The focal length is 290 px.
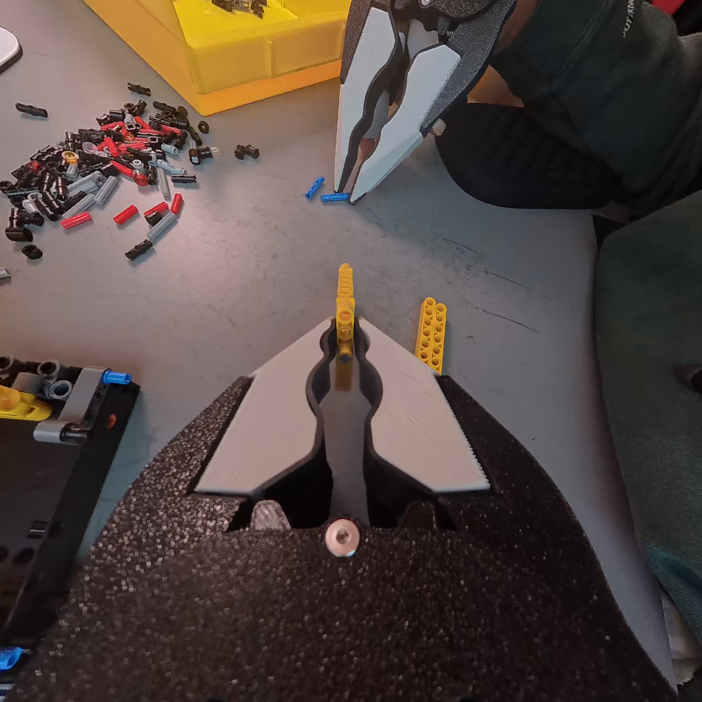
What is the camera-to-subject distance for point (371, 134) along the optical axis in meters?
0.234

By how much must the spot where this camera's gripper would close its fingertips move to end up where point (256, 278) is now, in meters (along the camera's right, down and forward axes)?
(-0.061, -0.033, 0.039)

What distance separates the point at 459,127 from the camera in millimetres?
270

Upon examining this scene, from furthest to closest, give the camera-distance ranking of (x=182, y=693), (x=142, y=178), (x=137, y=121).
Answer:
(x=137, y=121) > (x=142, y=178) > (x=182, y=693)

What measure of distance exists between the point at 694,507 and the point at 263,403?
0.647 ft

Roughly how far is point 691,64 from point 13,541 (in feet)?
1.590

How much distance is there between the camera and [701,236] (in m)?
0.182

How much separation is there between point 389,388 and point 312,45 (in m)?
0.303

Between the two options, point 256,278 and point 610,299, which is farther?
point 610,299

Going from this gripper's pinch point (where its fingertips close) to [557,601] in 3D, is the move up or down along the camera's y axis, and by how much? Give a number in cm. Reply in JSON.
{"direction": "down", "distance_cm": 5.3}

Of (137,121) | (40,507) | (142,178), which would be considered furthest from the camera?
(137,121)

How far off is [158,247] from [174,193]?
48mm

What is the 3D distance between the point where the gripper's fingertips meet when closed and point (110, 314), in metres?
0.135

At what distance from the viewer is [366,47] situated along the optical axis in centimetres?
18.7

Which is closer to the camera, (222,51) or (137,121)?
(222,51)

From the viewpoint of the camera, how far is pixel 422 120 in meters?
0.190

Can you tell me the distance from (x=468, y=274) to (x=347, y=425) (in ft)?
0.490

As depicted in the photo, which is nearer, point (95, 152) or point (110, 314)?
point (110, 314)

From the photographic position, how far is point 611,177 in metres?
0.271

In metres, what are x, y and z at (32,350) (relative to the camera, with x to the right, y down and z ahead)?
(-0.162, 0.000, 0.150)

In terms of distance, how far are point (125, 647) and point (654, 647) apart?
9.24 inches

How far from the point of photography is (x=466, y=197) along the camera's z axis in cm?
26.2

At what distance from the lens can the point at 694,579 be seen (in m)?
0.129

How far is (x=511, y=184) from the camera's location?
253mm

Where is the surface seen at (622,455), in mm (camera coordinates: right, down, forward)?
(152, 59, 165)

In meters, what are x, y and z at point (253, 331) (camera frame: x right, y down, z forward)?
(-0.058, -0.012, 0.176)

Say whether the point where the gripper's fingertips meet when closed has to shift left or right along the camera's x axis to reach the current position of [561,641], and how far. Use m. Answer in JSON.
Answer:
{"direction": "right", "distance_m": 0.029}
